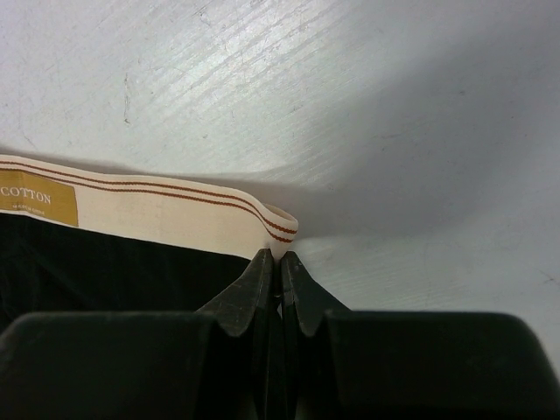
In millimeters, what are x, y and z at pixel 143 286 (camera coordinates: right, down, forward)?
(-72, 41, 182)

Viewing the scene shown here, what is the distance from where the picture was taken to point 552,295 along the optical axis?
0.146 m

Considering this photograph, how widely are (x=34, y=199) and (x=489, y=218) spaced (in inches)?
8.45

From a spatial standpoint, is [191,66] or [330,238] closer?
[191,66]

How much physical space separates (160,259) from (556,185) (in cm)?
17.1

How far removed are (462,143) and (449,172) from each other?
1.2 cm

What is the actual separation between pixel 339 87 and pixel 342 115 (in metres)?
0.010

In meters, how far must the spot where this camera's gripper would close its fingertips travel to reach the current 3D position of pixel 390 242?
0.053

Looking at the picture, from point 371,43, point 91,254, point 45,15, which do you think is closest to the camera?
point 371,43

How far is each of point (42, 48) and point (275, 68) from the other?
0.101 metres

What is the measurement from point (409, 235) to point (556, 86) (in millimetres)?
72

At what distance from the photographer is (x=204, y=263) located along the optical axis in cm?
16.8

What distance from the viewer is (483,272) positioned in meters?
0.148

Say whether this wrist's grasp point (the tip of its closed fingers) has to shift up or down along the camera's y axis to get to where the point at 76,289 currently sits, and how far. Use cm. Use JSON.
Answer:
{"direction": "down", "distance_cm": 2.7}

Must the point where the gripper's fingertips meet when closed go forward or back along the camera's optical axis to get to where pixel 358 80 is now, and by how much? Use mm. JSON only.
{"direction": "back", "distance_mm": 26}

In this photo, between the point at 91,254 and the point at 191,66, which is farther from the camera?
the point at 91,254

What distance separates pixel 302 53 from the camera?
12.3 centimetres

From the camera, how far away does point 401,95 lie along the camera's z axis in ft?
0.402

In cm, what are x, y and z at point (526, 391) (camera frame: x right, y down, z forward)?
(2.1, 1.6, 2.9)

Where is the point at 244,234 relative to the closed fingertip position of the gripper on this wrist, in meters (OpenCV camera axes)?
(-0.012, -0.008, 0.004)

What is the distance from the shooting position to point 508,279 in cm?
14.7

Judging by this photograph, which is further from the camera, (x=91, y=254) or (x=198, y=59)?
(x=91, y=254)

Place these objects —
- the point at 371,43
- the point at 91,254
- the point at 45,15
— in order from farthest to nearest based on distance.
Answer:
the point at 91,254 > the point at 45,15 > the point at 371,43

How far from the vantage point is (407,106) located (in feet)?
0.405

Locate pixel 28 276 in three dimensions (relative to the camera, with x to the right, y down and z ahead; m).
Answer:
(-0.148, 0.040, 0.202)

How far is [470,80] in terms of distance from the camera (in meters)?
0.115

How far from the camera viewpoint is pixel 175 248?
16.8 centimetres
